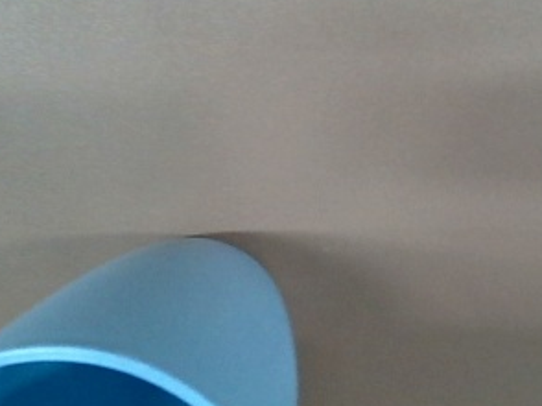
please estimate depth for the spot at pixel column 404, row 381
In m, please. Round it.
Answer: approximately 0.23 m
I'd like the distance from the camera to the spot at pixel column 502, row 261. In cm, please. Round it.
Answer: approximately 21 cm
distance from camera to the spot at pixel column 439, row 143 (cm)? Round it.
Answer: approximately 21 cm
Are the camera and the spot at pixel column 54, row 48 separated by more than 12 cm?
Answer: yep
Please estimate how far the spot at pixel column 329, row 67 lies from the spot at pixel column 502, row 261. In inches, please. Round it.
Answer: approximately 3 in
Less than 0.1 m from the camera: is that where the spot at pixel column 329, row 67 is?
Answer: nope
